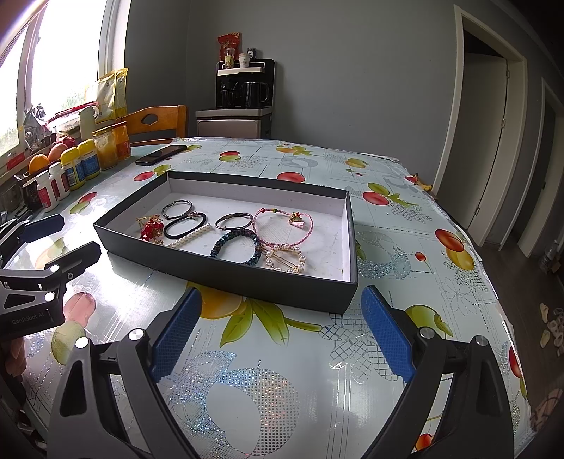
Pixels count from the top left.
Query: Give an estimate of the distance between the red bead ornament at [150, 226] and the dark shallow box at [226, 279].
Result: The direct distance between the red bead ornament at [150, 226] and the dark shallow box at [226, 279] works out to 13.7 cm.
Query: Tell me if the point at [293, 165] is nearer to the camera than 90 cm. (Y/N)
Result: Y
Query: Tell me the distance between the pearl clip at [286, 260] and the point at [292, 145].
Result: The distance separating the pearl clip at [286, 260] and the point at [292, 145] is roughly 50.1 cm.
Query: Is the dark shallow box at [226, 279] at a shallower depth than the pearl clip at [286, 260]? (Y/N)
Result: Y
Query: Is the distance from the camera to the red bead ornament at [150, 226] smaller than the distance from the camera to the point at [292, 145]? (Y/N)
Result: Y
Query: Of the point at [216, 329] and the point at [376, 171], which is a longer way from the camera?
Result: Of the point at [216, 329] and the point at [376, 171], the more distant from the viewpoint is the point at [376, 171].
